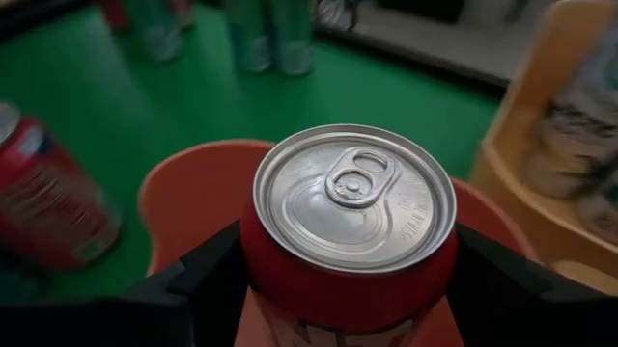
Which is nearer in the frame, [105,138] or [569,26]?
[569,26]

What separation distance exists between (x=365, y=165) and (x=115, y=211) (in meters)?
0.249

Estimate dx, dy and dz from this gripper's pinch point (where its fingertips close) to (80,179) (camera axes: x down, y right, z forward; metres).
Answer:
(-0.016, -0.171, 0.108)

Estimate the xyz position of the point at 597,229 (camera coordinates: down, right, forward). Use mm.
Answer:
(43, 228, 250)

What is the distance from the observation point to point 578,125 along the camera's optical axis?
0.808 ft

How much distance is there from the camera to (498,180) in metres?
0.180

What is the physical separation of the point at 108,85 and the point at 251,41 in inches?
7.87

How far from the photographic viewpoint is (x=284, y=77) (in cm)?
41.2

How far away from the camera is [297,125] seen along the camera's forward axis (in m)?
0.356

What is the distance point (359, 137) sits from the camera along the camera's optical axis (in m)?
0.099

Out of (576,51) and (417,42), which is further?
(417,42)

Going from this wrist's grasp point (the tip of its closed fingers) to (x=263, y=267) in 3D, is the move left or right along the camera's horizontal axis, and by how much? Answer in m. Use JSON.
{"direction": "left", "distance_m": 0.023}

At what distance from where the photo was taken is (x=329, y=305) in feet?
0.235

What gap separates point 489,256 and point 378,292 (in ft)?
0.092

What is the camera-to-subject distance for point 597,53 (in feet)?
0.774

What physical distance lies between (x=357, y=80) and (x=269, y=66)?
11.6 cm

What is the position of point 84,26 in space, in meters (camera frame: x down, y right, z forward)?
(-0.241, -0.366, 0.503)

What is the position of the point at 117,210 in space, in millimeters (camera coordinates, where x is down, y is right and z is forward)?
(29, -164, 265)

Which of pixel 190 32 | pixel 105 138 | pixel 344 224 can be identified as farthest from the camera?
pixel 190 32

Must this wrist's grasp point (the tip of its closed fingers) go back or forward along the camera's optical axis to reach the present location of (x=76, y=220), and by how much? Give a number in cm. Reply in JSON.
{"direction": "forward", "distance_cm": 10.7}

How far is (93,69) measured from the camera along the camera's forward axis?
1.407ft

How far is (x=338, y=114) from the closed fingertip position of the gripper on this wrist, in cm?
27.6

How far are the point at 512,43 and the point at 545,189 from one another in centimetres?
224.4

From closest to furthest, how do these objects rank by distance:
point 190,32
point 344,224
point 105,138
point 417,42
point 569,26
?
point 344,224 < point 569,26 < point 105,138 < point 190,32 < point 417,42

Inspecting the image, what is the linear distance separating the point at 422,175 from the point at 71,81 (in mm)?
493

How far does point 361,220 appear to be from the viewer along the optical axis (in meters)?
0.077
